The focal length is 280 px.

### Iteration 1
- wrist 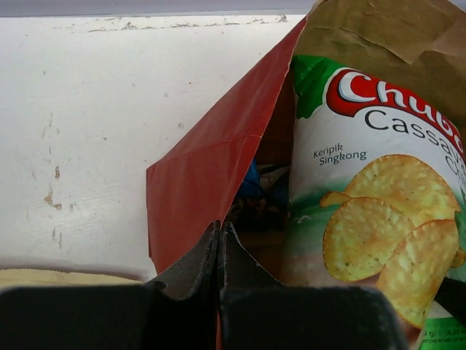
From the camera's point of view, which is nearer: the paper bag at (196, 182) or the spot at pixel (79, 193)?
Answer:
the paper bag at (196, 182)

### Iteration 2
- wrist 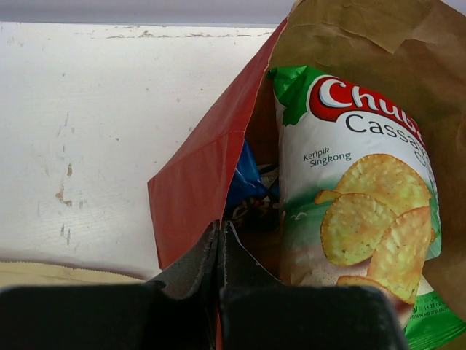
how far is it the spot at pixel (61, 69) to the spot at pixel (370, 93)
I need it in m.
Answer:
0.374 meters
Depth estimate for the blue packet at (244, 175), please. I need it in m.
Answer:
0.250 meters
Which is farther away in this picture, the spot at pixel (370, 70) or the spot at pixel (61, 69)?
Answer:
the spot at pixel (61, 69)

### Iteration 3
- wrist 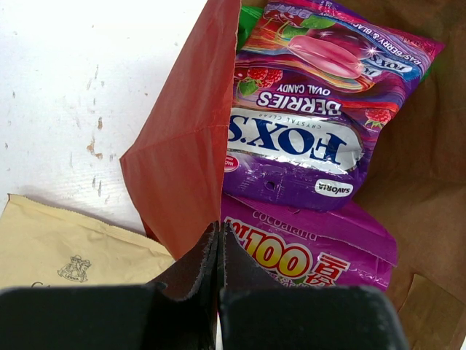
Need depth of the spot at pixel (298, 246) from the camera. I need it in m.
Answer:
0.183 meters
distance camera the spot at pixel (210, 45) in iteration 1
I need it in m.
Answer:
0.408 meters
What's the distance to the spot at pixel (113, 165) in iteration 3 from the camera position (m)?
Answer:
0.353 meters
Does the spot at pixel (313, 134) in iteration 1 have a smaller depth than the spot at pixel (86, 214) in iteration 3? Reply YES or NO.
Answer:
YES
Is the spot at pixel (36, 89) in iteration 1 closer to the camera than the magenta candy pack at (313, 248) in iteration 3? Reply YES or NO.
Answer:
NO
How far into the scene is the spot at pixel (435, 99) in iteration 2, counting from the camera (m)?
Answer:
0.263 meters
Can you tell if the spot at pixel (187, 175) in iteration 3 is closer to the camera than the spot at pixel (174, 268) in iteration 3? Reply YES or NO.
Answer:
NO
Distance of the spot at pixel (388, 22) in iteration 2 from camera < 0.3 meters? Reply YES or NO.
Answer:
YES
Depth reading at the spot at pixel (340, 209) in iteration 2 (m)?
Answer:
0.181 meters
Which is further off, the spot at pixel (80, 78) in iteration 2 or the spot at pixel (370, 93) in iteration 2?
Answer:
the spot at pixel (80, 78) in iteration 2
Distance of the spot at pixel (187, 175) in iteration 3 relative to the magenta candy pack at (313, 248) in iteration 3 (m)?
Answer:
0.093 meters
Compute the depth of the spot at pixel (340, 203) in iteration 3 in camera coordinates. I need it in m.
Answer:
0.182 meters
